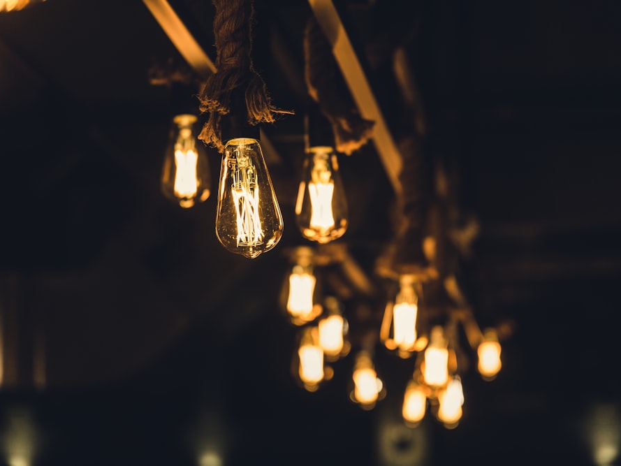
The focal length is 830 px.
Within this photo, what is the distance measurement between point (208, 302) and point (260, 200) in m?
3.73

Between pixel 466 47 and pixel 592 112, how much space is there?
1056 mm

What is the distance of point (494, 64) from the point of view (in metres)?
4.31

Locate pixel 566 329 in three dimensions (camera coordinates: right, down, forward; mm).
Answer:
(2200, 827, 7081)

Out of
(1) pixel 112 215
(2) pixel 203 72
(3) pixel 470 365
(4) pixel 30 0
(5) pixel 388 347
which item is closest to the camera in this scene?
(4) pixel 30 0

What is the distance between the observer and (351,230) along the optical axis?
3769mm

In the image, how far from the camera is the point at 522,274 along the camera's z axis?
262 inches

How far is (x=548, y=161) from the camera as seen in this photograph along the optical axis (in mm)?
5362

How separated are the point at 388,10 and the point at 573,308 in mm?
5256

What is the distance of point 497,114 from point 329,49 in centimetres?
281

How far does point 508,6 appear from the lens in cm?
380

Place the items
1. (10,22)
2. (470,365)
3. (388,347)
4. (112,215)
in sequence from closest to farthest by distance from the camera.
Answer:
(10,22) → (388,347) → (112,215) → (470,365)

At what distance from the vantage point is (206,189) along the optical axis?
215 cm

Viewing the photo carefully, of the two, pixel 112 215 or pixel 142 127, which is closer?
pixel 142 127

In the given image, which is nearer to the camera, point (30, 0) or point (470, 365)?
point (30, 0)

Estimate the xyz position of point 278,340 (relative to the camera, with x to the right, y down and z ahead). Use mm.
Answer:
(-259, 868, 6701)

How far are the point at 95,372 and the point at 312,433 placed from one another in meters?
2.10

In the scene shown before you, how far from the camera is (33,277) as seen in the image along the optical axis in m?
4.58

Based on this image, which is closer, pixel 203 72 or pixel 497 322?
pixel 203 72

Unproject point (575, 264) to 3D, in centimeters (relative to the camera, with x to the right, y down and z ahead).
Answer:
(198, 24, 617)

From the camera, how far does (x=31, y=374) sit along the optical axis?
4.64 m

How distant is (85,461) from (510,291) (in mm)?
3941

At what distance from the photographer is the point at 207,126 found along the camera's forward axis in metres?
1.34
